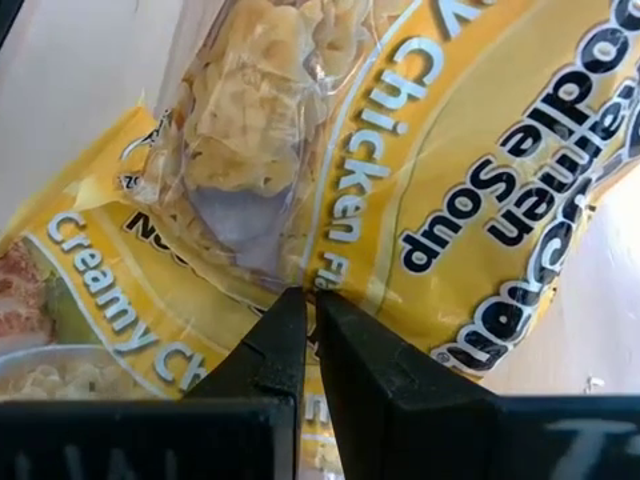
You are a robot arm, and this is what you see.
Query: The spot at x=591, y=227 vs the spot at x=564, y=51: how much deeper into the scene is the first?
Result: Roughly 10.3 cm
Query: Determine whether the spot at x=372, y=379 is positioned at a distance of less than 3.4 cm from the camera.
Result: No
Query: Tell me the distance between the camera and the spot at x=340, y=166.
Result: Roughly 9.4 cm
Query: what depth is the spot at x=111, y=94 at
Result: Roughly 16.2 cm
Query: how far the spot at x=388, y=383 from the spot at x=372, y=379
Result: Roughly 0.4 cm
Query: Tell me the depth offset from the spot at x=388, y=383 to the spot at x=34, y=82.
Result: Roughly 9.1 cm
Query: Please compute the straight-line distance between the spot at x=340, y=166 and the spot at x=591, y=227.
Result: Roughly 14.1 cm
